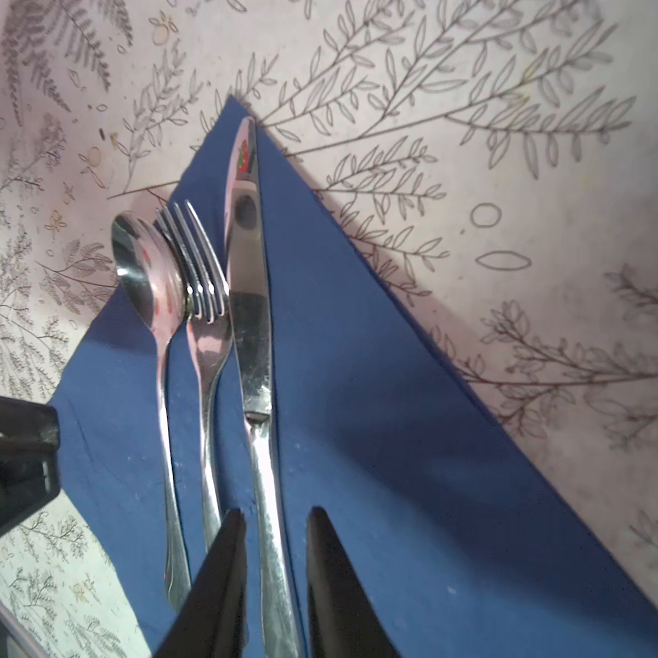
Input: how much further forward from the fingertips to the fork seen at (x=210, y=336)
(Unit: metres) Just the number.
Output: 0.058
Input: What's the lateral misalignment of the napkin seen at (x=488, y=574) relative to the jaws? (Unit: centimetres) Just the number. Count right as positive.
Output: 5.8
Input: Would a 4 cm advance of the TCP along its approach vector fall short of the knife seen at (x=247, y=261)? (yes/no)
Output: yes
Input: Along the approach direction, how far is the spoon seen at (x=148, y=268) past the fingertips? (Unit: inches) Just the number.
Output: 2.6
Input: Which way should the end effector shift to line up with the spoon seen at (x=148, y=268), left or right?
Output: left
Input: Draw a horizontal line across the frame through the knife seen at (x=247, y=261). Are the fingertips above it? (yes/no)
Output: no
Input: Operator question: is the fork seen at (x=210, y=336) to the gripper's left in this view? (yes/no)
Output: yes
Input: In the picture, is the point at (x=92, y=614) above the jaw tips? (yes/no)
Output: no
